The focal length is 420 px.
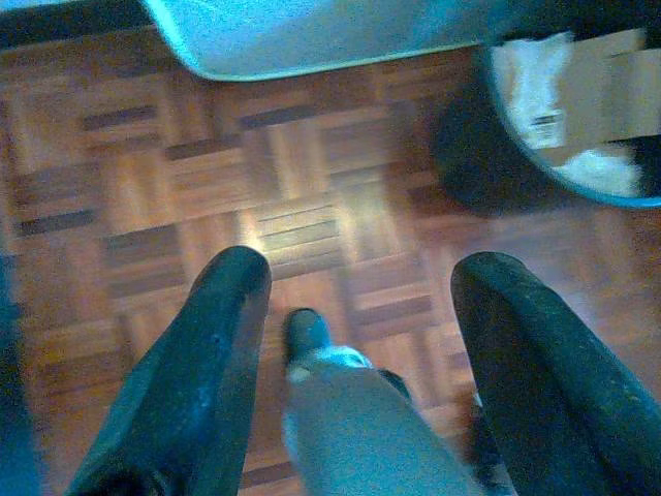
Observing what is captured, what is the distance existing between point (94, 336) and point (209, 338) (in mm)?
636

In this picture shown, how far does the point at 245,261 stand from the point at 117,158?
2.038ft

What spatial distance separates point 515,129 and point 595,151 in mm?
164

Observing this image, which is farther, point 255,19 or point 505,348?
point 255,19

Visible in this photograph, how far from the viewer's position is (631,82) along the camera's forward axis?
0.49 meters

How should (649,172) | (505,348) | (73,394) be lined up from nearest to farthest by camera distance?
(505,348)
(649,172)
(73,394)

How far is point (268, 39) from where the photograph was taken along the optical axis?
0.55 m

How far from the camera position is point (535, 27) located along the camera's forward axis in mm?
510

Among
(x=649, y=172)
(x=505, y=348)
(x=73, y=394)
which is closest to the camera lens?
(x=505, y=348)

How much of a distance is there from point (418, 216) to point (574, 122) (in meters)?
0.24

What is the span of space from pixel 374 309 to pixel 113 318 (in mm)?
385

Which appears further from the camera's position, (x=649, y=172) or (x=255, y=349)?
(x=649, y=172)

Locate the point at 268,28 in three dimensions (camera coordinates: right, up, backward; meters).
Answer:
(-0.078, 0.278, -0.517)

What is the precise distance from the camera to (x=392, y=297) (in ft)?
2.11

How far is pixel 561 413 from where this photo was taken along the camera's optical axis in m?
0.06

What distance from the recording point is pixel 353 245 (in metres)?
0.64

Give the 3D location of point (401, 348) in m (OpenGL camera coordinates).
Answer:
(0.109, -0.153, -0.636)

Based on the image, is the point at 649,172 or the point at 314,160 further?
the point at 314,160

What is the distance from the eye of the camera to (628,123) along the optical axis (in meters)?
0.50

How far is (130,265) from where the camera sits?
0.61 m

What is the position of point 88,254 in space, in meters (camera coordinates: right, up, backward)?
(-0.355, -0.008, -0.605)

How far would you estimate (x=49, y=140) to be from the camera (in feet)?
2.02

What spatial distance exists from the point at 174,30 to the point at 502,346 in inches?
21.24
